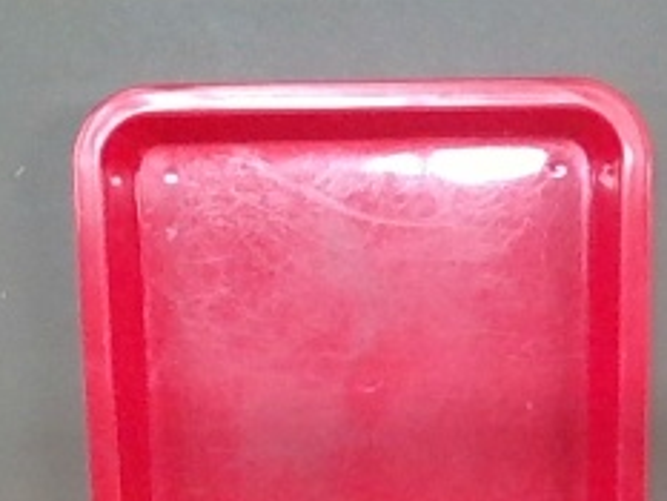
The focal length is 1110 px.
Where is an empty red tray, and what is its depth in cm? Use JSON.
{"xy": [110, 439], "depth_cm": 52.3}
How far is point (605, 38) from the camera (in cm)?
52.4
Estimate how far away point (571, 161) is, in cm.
53.2
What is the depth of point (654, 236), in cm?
53.8
